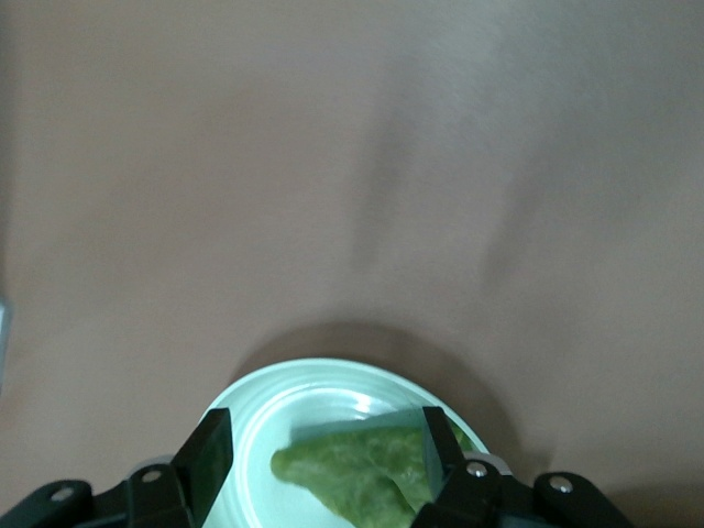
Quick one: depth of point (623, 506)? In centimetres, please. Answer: 20.3
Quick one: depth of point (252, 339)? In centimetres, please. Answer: 25.0
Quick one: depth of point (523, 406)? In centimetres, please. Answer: 21.0
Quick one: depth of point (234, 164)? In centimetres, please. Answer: 23.6
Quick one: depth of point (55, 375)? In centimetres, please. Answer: 30.7
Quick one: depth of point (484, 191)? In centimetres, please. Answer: 20.2
